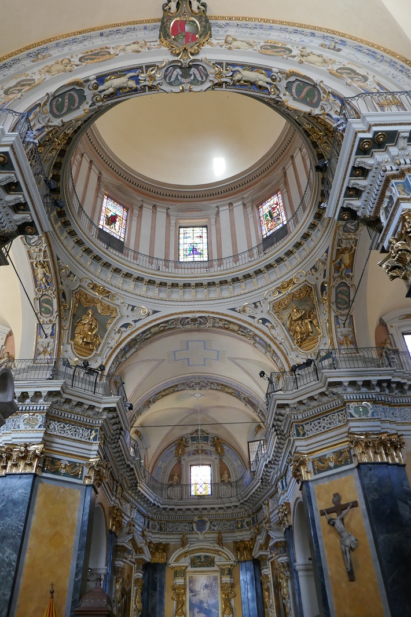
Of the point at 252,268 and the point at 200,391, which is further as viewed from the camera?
the point at 200,391

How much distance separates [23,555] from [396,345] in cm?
1168

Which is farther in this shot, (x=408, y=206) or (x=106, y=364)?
(x=106, y=364)

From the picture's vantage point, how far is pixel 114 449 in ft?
50.0

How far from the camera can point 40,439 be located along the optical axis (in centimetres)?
1228

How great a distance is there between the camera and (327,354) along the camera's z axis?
571 inches

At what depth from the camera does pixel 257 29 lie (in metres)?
10.1

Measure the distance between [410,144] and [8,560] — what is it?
11.1 metres

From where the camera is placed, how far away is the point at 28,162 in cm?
834

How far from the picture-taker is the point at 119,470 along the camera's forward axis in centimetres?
1632

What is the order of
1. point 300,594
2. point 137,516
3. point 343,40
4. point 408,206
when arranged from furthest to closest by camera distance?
point 137,516
point 300,594
point 343,40
point 408,206

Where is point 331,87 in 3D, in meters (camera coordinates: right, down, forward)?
(2.34, -4.09, 9.54)

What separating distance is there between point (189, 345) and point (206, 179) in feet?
20.8

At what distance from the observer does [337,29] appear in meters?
9.86

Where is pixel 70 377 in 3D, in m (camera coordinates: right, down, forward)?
(-3.80, 1.94, 14.22)

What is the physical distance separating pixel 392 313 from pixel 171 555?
1335cm

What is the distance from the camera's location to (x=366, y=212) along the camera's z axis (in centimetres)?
858

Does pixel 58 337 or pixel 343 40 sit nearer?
pixel 343 40

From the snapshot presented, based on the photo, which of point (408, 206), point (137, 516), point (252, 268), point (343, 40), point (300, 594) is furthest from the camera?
point (137, 516)

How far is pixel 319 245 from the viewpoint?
1477cm

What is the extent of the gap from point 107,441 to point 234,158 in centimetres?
1126

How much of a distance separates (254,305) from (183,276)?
100 inches

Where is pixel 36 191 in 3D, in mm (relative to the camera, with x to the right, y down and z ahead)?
(-2838, -1958, 8540)
